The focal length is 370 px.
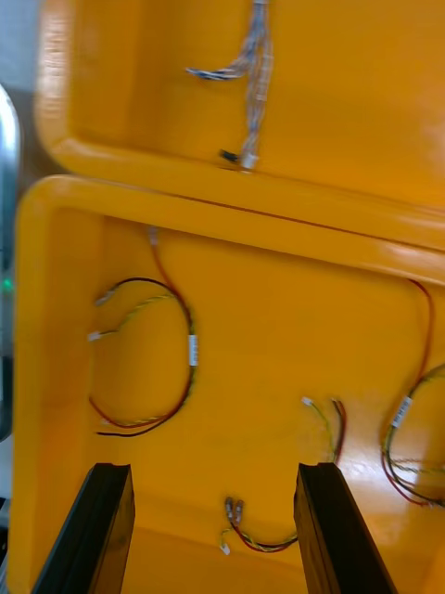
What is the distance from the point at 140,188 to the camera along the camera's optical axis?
0.17 metres

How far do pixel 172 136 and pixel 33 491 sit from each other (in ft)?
0.79

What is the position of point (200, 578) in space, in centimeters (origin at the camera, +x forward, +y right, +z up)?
(29.3, -1.1, -22.8)

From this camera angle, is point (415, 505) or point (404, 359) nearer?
point (404, 359)

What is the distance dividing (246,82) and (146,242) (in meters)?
0.11

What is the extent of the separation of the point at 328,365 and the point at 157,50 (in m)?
0.23

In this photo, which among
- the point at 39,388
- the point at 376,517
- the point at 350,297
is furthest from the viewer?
the point at 376,517

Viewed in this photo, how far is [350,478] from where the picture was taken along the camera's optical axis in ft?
0.92

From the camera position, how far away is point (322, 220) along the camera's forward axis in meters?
0.17

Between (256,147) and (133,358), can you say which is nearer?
(256,147)

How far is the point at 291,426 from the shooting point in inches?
10.76

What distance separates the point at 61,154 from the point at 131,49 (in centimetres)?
8.9

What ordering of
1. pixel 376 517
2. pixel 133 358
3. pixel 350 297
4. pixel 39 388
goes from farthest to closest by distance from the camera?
1. pixel 376 517
2. pixel 133 358
3. pixel 350 297
4. pixel 39 388

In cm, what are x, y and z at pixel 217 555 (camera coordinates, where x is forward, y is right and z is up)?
(31.1, 0.2, -22.2)

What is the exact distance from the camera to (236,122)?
0.710 ft

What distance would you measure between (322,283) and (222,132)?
11.4cm

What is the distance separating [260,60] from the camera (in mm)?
205

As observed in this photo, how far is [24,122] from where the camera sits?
22.8 centimetres

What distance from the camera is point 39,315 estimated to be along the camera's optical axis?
19.3 centimetres

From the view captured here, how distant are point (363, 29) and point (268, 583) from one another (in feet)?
1.32

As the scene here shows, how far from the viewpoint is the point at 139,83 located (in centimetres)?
21.6

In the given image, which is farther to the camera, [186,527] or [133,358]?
[186,527]

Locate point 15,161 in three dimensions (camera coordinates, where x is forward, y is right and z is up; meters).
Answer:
(0.224, -0.123, 0.083)
